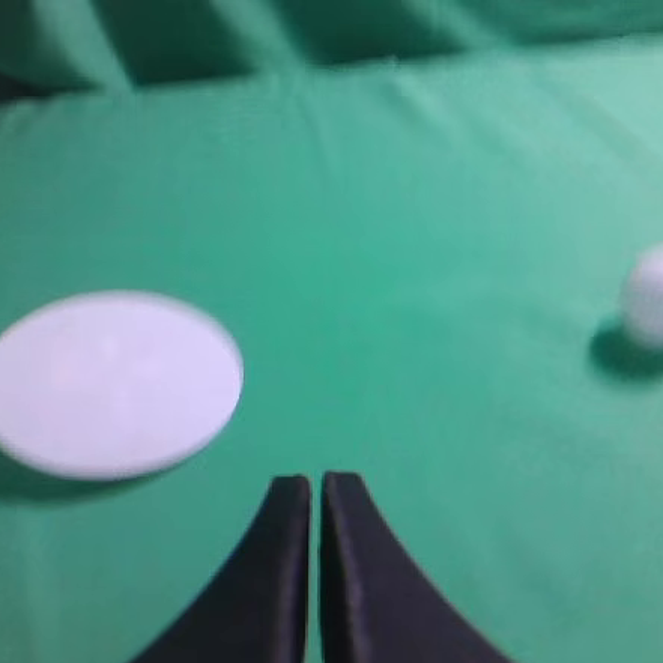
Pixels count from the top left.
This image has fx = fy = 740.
To center on the pale round plate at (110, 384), the arm must translate left.
In the gripper's forward direction, the gap from the tips to the pale round plate measures 211 millimeters.
